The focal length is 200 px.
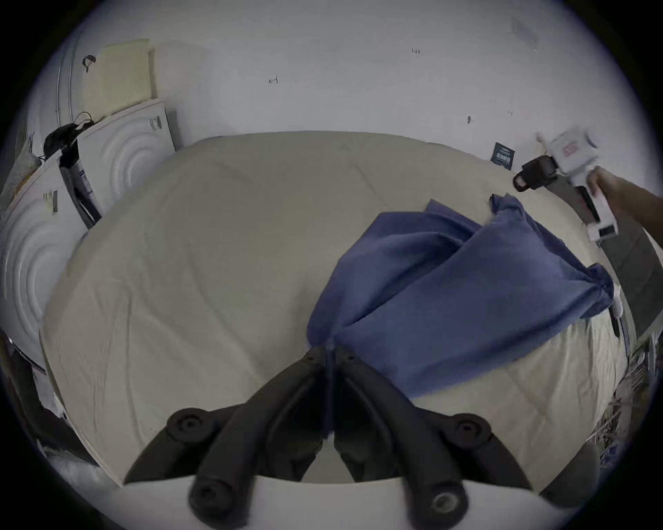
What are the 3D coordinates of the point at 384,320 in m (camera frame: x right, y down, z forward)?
(0.047, 0.048, 0.165)

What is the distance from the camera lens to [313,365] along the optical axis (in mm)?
90

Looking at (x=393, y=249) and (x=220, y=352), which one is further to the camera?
(x=393, y=249)

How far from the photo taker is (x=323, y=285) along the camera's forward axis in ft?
0.588

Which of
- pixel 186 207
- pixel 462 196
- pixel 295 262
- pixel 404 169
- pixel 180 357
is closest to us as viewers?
pixel 180 357

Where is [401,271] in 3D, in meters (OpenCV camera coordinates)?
(0.073, 0.006, 0.197)

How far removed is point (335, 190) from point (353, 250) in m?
0.147

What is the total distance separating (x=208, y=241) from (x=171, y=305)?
0.318 ft

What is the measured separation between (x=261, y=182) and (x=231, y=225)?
132mm

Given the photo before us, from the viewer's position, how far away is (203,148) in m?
0.595

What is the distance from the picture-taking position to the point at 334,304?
6.81 inches

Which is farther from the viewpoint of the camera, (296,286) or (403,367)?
(296,286)

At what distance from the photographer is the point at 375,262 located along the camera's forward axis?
19.7cm

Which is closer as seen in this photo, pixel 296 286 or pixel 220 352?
pixel 220 352

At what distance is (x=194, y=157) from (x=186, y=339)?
26.76 inches

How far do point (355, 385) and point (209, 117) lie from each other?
1256 mm

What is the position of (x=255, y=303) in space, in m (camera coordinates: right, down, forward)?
(-0.071, 0.035, 0.170)

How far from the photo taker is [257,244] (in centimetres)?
21.9

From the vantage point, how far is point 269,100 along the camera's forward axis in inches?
27.00

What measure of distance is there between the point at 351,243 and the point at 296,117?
88.8cm

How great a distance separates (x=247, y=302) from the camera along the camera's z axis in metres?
0.170

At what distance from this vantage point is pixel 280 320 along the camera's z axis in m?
0.161

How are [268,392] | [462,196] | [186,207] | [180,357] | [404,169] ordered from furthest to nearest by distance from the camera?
[404,169] > [462,196] > [186,207] > [180,357] > [268,392]
